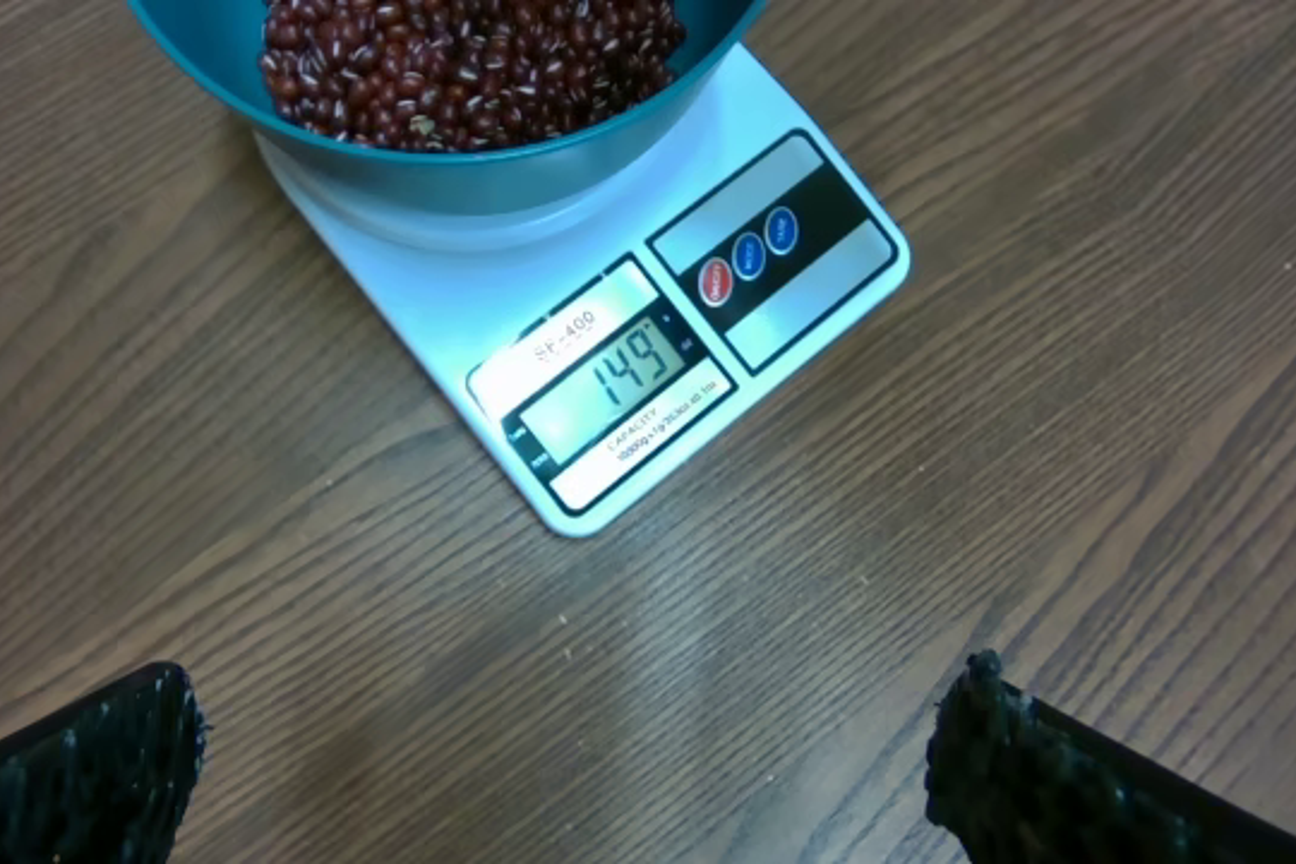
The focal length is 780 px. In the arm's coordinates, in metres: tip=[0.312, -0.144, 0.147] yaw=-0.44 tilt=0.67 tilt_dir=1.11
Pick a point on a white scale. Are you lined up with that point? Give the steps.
White scale: pixel (608, 315)
Where the gripper would land, going straight down: (571, 647)
Error right in the picture ≈ 0.010 m
Error up in the picture ≈ 0.103 m
Picture right, in the arm's axes = (cos(yaw), sin(yaw)) = (cos(-0.44), sin(-0.44)) = (0.905, -0.426)
Picture up, in the arm's axes = (-sin(yaw), cos(yaw)) = (0.426, 0.905)
Move = error right * picture right + error up * picture up = 0.010 * (0.905, -0.426) + 0.103 * (0.426, 0.905) = (0.053, 0.089) m
Target = tip + move = (0.312, -0.144) + (0.053, 0.089) = (0.365, -0.055) m
Distance to move = sqrt(0.053^2 + 0.089^2) = 0.104 m
Lined up (within 0.02 m)? 0.104 >= 0.02, so no
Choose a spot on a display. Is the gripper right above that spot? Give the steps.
Display: pixel (622, 373)
Where the gripper would land, going straight down: (571, 647)
Error right in the picture ≈ 0.015 m
Error up in the picture ≈ 0.084 m
Picture right, in the arm's axes = (cos(yaw), sin(yaw)) = (cos(-0.44), sin(-0.44)) = (0.905, -0.426)
Picture up, in the arm's axes = (-sin(yaw), cos(yaw)) = (0.426, 0.905)
Move = error right * picture right + error up * picture up = 0.015 * (0.905, -0.426) + 0.084 * (0.426, 0.905) = (0.049, 0.070) m
Target = tip + move = (0.312, -0.144) + (0.049, 0.070) = (0.361, -0.074) m
Distance to move = sqrt(0.049^2 + 0.070^2) = 0.085 m
Lined up (within 0.02 m)? 0.085 >= 0.02, so no
